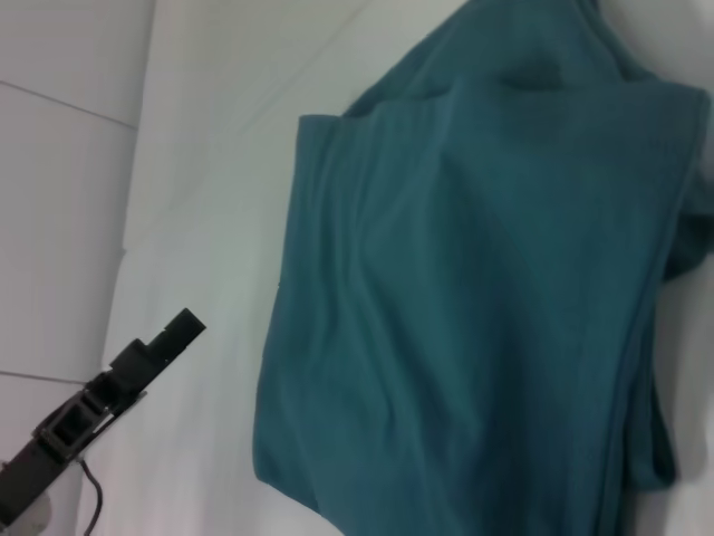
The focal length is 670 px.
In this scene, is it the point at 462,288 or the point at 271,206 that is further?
the point at 271,206

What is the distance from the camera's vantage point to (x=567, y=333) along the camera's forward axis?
0.738ft

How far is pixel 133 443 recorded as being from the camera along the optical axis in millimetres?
704

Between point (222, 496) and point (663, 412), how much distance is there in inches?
14.06

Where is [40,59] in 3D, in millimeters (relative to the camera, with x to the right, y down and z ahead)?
(-456, -299, 965)

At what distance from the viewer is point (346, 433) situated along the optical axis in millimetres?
297

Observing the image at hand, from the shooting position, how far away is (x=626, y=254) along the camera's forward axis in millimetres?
213

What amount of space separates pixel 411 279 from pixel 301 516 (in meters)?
0.197

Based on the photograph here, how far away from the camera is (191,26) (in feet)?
2.832

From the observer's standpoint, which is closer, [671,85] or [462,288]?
[671,85]

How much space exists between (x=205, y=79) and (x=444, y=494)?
0.631 m

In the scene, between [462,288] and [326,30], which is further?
[326,30]

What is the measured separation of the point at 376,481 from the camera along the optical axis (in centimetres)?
27.5

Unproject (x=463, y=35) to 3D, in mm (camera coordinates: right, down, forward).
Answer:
(44, -105, 302)

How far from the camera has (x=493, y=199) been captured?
24.6cm

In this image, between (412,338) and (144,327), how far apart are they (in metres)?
0.562

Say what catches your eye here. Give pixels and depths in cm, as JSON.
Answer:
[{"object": "shirt", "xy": [469, 314], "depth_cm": 24.7}]

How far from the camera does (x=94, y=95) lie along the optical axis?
3.282 ft
